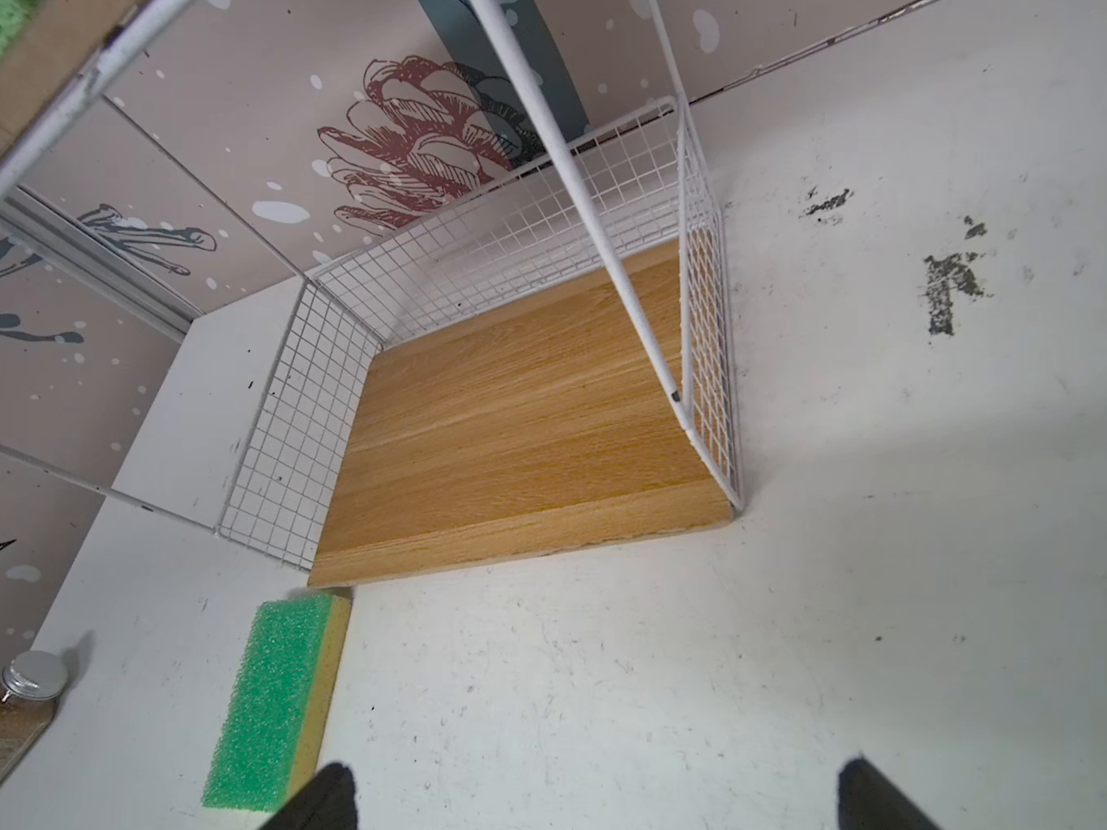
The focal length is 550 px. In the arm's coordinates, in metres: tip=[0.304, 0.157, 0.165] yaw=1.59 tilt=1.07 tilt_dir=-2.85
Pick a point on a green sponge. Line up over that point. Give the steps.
Green sponge: pixel (271, 734)
Where the gripper would land: (762, 806)
Offset right in the picture ≈ -0.278 m
Offset up in the picture ≈ 0.038 m
Picture right, in the arm's axes = (cos(yaw), sin(yaw)) = (cos(1.59), sin(1.59)) = (-0.019, 1.000)
Picture up, in the arm's axes = (-sin(yaw), cos(yaw)) = (-1.000, -0.019)
Move = offset right · picture right + offset up · picture up = -0.278 · (-0.019, 1.000) + 0.038 · (-1.000, -0.019) = (-0.033, -0.279) m
New position = tip + move = (0.304, 0.157) + (-0.033, -0.279) = (0.271, -0.122) m
Length of the move = √((-0.033)² + (-0.279)²) = 0.281 m
Lined up before the move (within 0.02 m)? 0.281 ≥ 0.02, so no
